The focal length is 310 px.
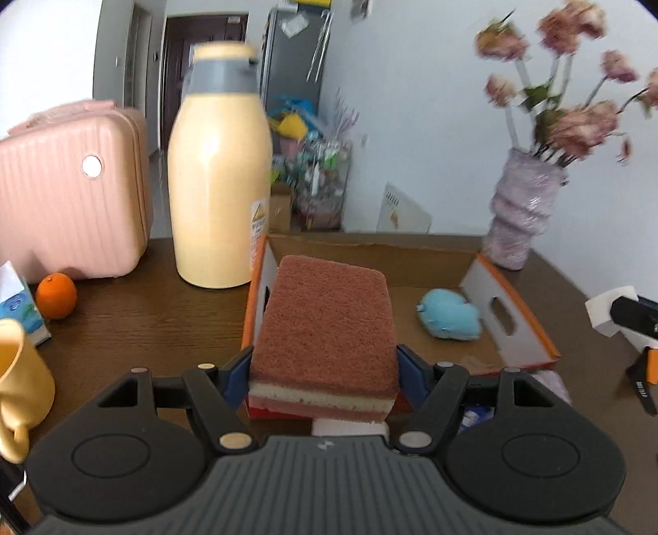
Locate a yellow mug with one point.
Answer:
[21,391]

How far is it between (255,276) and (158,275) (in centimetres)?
19.3

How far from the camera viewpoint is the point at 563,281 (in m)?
0.573

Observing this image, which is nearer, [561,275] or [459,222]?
[561,275]

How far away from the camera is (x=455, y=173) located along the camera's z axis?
1022 mm

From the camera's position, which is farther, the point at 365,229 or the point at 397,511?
the point at 365,229

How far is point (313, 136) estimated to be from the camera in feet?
6.937

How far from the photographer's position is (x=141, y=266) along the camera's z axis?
412 millimetres

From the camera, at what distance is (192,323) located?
1.115 feet

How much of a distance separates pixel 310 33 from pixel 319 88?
0.564 meters

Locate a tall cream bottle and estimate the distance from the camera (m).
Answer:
[220,176], 0.325 m

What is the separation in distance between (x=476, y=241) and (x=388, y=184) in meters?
0.918

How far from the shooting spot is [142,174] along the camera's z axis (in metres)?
0.362

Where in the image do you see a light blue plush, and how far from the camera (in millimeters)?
(448, 314), 365 millimeters

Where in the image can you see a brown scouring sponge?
(325, 329)

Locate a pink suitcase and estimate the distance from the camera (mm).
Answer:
(70, 193), 273 mm

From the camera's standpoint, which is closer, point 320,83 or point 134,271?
point 134,271

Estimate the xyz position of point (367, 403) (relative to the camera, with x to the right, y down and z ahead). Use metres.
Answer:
(0.016, 0.054, 0.120)

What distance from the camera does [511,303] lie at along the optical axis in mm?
360

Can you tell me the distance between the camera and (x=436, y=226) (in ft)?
3.796

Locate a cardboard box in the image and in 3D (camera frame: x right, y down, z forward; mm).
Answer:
[515, 325], at (249, 68, 352)

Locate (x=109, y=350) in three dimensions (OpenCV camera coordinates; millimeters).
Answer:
(-250, 86, 279)

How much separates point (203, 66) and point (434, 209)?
105.8 cm
